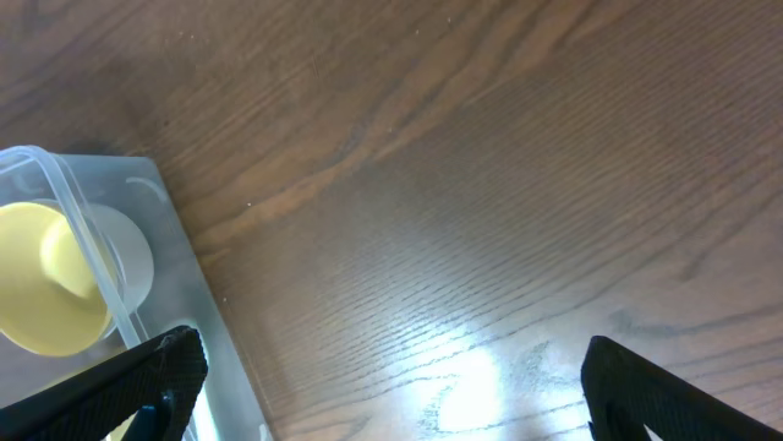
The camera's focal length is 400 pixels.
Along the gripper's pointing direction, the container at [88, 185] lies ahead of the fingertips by 17.5 centimeters.
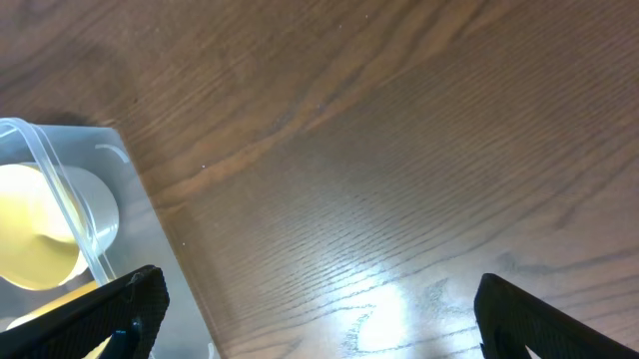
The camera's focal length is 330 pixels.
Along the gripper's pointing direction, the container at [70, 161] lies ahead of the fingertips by 16.4 centimeters.
